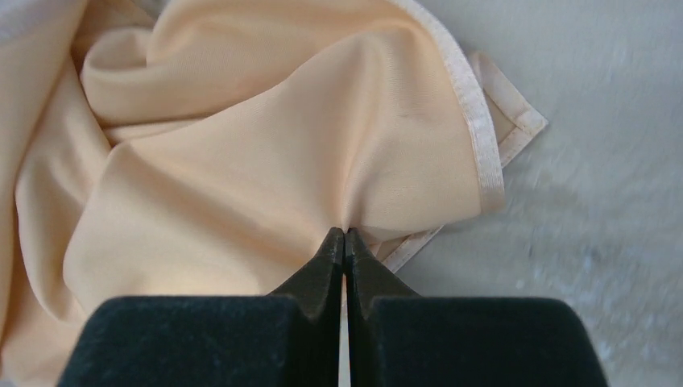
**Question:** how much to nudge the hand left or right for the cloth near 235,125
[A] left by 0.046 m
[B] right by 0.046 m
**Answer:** A

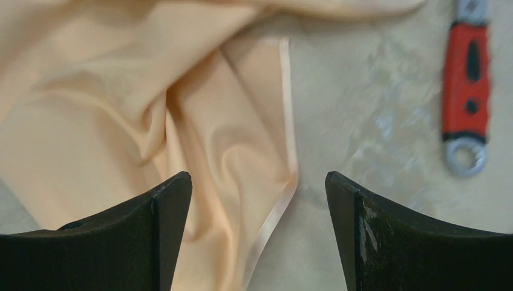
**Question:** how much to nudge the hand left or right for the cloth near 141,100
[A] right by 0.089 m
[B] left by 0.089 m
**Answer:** B

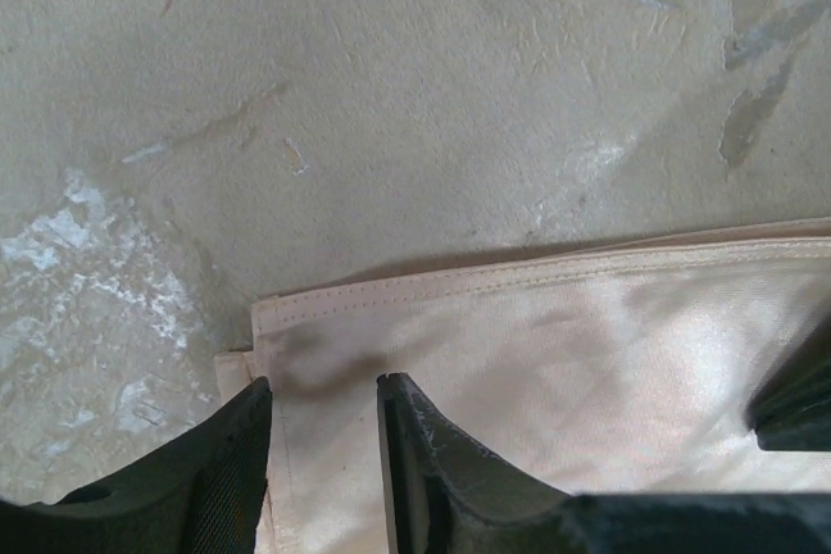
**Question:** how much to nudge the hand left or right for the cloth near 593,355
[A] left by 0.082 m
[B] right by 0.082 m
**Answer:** B

